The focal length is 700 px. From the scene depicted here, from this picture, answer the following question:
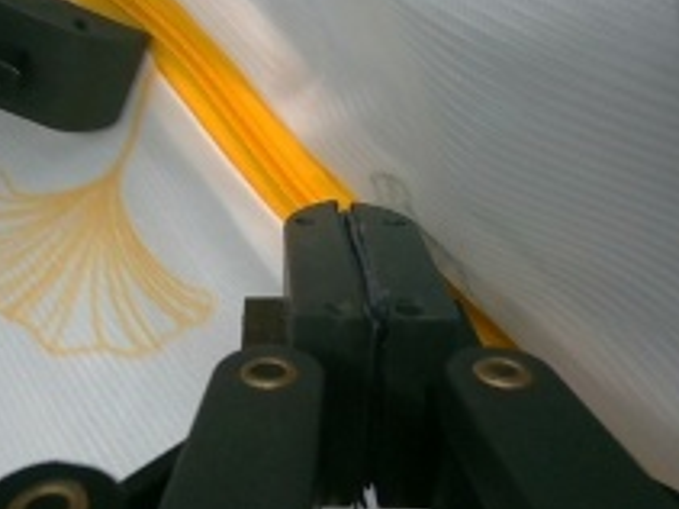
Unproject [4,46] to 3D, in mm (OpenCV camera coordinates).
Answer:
(-60, -37, 119)

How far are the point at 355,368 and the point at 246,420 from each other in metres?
0.02

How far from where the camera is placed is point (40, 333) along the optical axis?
12.9 centimetres

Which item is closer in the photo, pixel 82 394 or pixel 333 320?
pixel 333 320

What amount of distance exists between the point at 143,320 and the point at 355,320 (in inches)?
2.42

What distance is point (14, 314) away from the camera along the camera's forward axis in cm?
13.2

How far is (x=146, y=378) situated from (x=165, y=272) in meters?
0.02

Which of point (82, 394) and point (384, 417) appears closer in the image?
point (384, 417)

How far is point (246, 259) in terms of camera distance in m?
0.12

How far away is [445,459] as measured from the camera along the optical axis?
75 mm

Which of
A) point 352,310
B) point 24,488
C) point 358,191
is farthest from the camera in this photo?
point 358,191

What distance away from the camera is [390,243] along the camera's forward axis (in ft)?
0.30

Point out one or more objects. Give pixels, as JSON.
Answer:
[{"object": "zipper", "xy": [242, 130]}]

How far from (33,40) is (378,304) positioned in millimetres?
84

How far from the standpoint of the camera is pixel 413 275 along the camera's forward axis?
84 mm

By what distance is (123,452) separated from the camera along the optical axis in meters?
0.12

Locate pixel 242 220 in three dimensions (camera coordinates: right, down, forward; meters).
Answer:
(-0.017, -0.006, 0.119)

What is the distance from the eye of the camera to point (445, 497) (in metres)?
0.07
